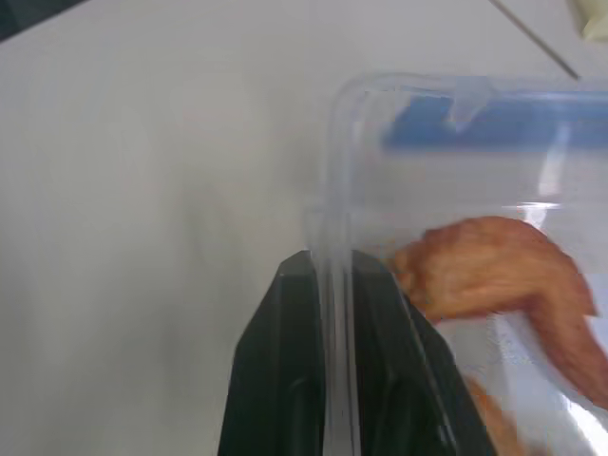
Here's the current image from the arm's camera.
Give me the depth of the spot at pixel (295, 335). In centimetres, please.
6.2 cm
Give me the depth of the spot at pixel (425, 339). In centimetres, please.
6.6 cm
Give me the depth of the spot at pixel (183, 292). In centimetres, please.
11.6 cm
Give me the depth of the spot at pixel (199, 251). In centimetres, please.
12.2 cm
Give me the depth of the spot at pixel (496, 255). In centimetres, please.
10.4 cm
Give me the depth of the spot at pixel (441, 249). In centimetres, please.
10.3 cm
